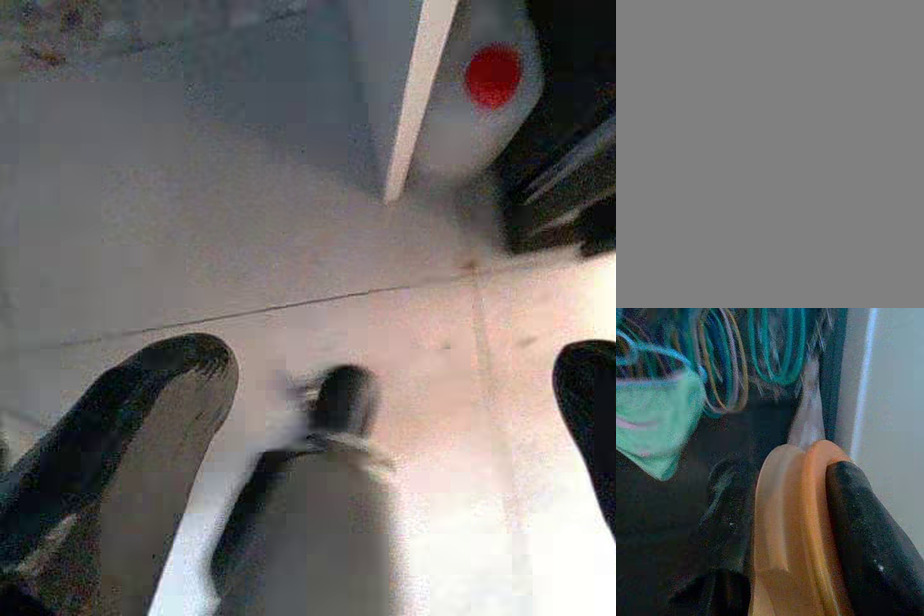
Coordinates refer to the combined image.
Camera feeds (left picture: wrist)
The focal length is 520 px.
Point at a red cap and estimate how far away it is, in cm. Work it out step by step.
Location: (476, 85)
Edge pixels: (493, 43), (493, 109)
Size in the image = 109 - 43 = 66 px
Real size ≈ 5.3 cm
Depth = focal length · real size / size in the image = 520 · 5.3 / 66 = 41.8 cm
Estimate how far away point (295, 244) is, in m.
0.622
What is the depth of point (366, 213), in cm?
61.7
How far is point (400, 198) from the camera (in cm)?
61.6
